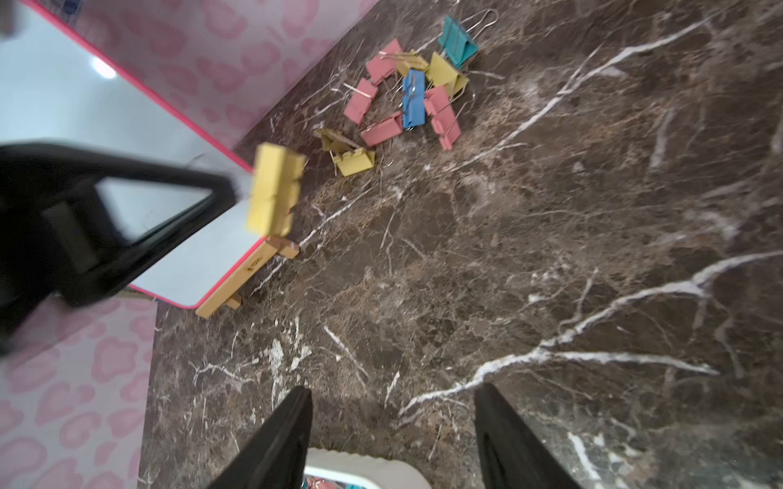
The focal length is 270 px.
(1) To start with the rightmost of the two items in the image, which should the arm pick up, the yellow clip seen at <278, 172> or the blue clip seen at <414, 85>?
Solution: the blue clip
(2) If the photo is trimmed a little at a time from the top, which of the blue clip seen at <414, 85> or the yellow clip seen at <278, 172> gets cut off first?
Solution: the blue clip
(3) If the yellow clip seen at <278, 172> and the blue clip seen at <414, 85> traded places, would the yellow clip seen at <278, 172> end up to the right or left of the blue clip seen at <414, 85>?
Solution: right
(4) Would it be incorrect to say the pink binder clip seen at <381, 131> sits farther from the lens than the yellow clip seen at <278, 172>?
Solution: no
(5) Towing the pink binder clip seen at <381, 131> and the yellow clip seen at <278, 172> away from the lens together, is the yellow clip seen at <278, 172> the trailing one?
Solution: yes
